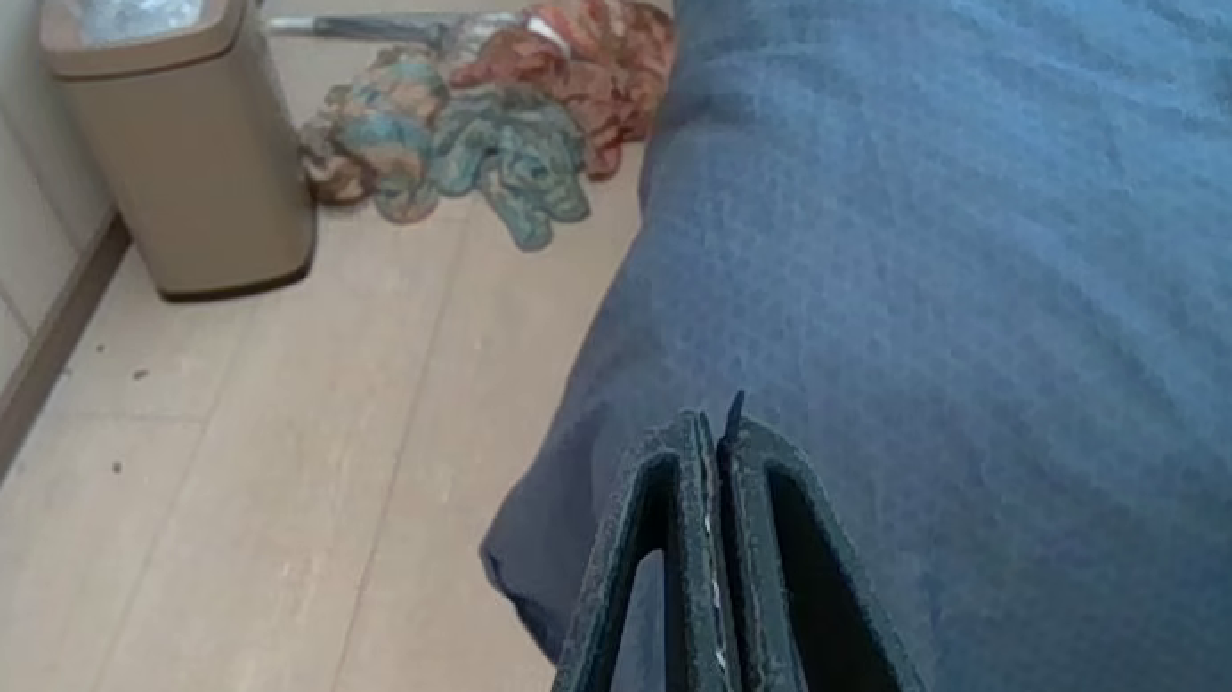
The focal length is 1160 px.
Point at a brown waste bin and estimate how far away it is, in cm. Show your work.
Position in the image: (177, 100)
Opposite edges: (95, 156), (280, 91)
Size in the image = √((280 − 95)² + (156 − 91)²) = 196 px
Real size ≈ 19.2 cm
Distance from the camera = focal length × real size ÷ size in the image = 1160 × 19.2 ÷ 196 = 113.6 cm
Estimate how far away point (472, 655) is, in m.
1.01
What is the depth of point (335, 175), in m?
1.33
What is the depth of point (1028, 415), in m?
0.35
